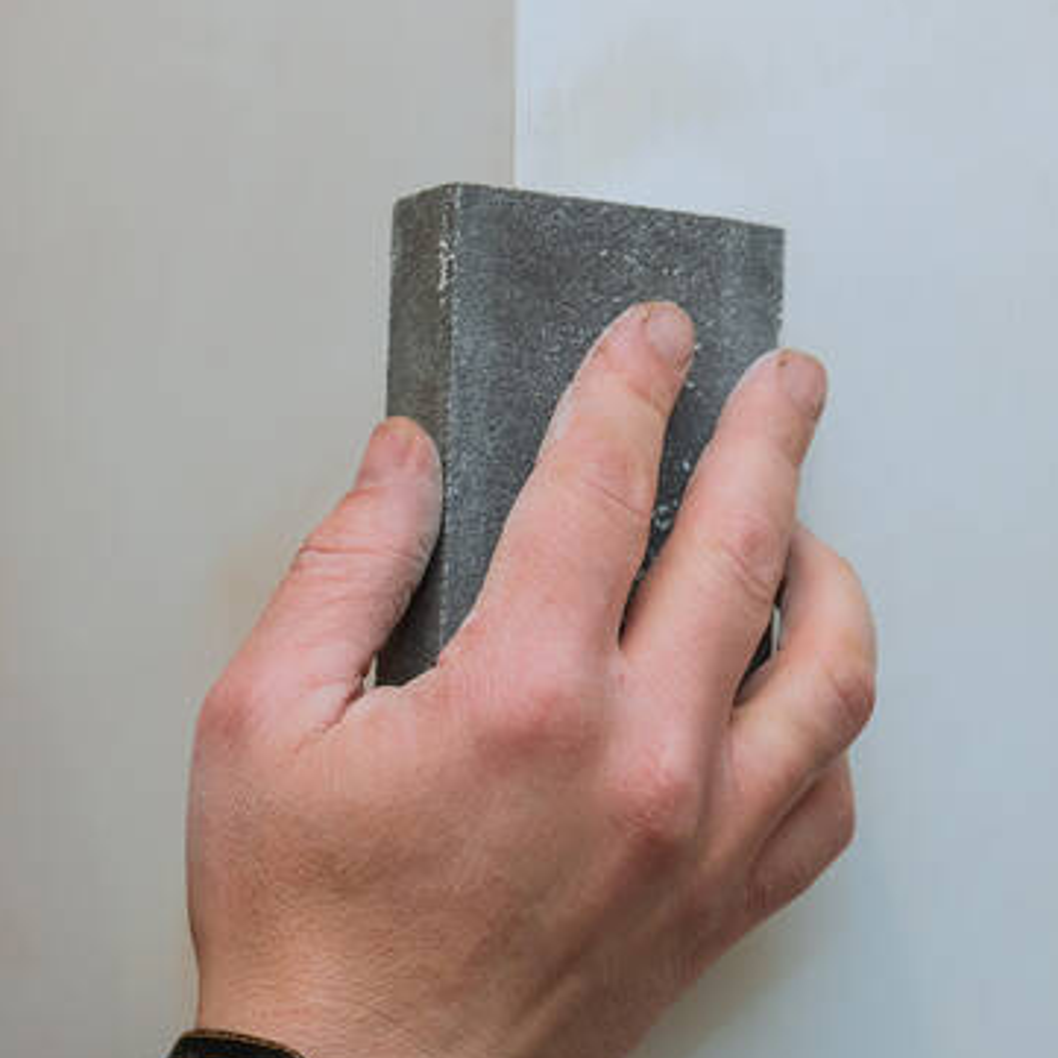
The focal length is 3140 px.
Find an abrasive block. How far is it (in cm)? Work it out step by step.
Location: (531, 344)
Endpoints: (373, 666), (663, 212)
Size in the image = √((663 − 373)² + (666 − 212)²) = 539 px
True size ≈ 11.0 cm
Depth = focal length × true size ÷ size in the image = 3140 × 11.0 ÷ 539 = 64.1 cm
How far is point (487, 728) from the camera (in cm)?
60.1
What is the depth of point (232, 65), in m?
0.741
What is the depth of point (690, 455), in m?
0.654
